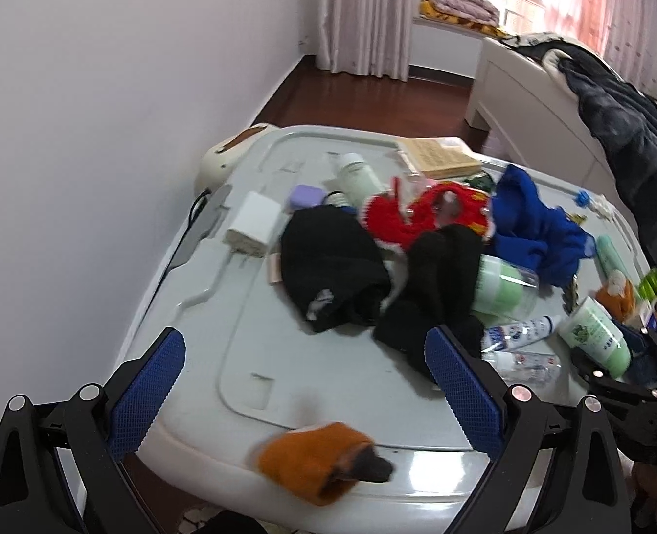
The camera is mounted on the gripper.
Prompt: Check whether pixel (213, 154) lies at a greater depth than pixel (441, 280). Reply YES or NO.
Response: YES

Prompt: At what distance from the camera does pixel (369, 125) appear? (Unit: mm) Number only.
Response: 1217

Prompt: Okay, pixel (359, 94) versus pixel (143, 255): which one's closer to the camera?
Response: pixel (143, 255)

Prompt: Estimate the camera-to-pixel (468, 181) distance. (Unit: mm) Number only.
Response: 311

